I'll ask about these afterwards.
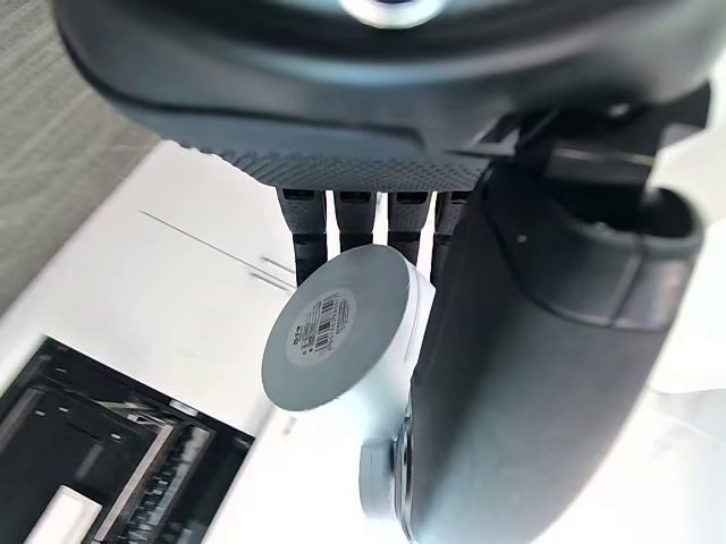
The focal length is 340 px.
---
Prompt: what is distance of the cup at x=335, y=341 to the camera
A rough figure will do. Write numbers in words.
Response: one hundred seven millimetres

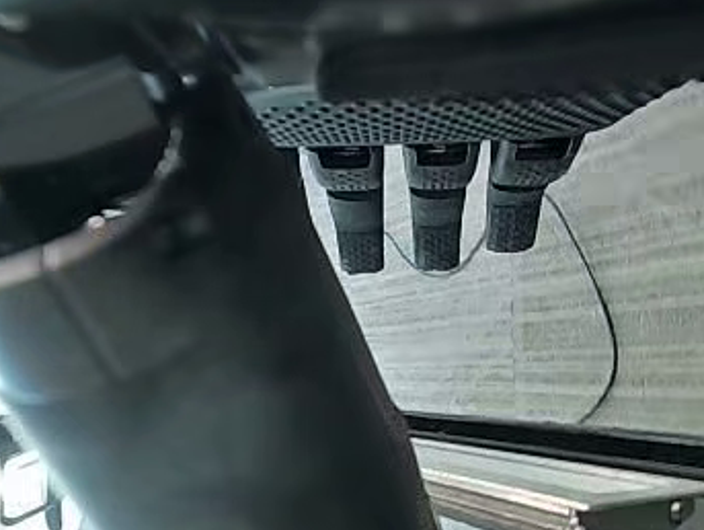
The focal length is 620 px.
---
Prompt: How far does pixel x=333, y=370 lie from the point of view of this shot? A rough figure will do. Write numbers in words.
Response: sixty-four millimetres

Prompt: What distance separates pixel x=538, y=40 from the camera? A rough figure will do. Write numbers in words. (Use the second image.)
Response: fifty-four millimetres

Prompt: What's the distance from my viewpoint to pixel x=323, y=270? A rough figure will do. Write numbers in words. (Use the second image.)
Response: sixty-four millimetres

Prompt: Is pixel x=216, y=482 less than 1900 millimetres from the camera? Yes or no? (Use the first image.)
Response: yes

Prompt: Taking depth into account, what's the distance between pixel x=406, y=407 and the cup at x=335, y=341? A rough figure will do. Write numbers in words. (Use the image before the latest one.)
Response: thirty millimetres

